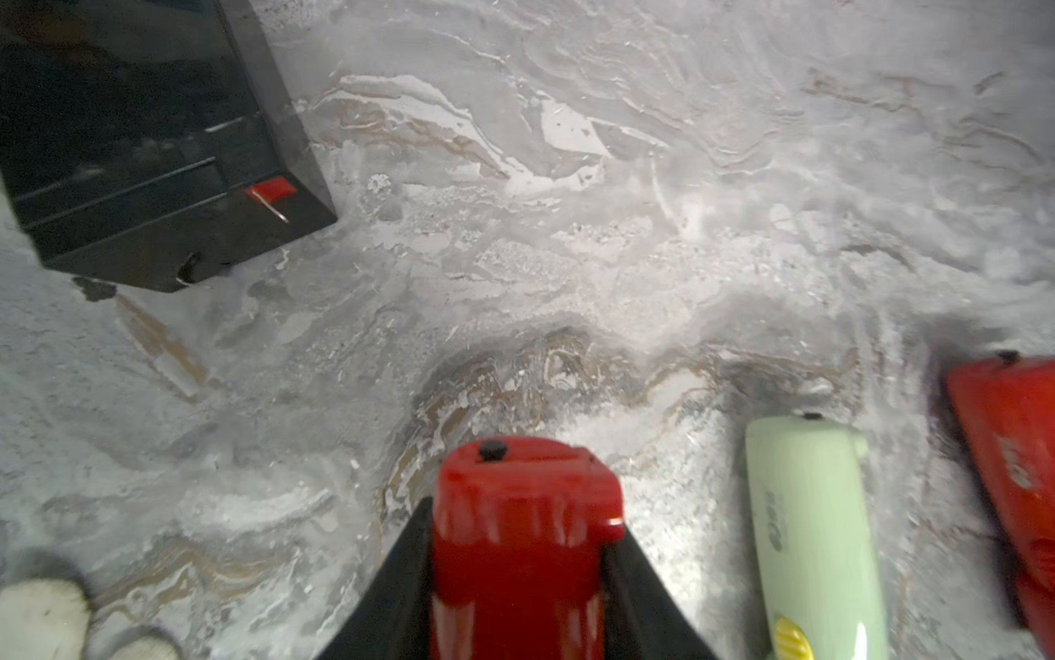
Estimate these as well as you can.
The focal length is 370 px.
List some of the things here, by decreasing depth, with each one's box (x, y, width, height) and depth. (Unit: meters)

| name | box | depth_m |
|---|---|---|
| light green bottle | [746, 414, 143, 246] | 0.136 |
| black box | [0, 0, 336, 292] | 0.107 |

